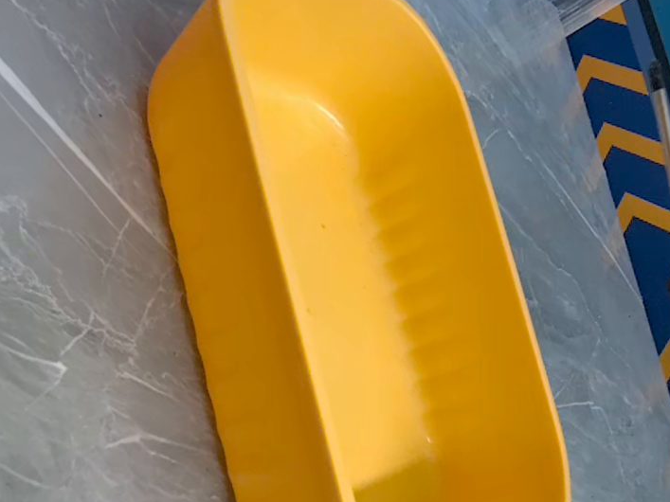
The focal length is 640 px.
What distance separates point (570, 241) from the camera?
That's 60.5 centimeters.
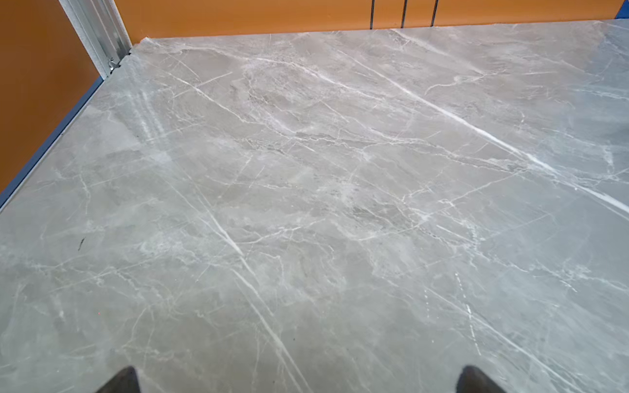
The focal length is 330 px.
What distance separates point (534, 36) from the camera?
That's 34.5 centimeters.
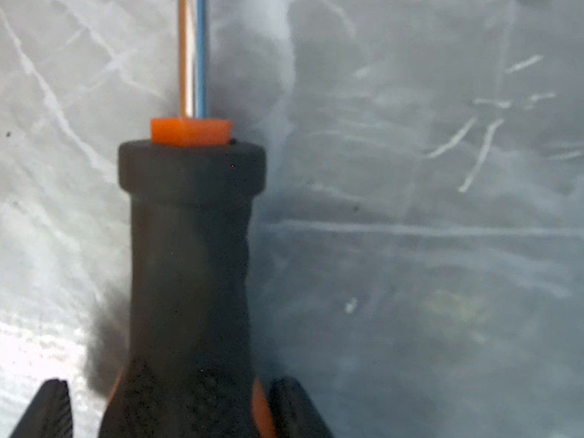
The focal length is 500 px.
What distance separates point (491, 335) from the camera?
That's 10.4 centimeters.
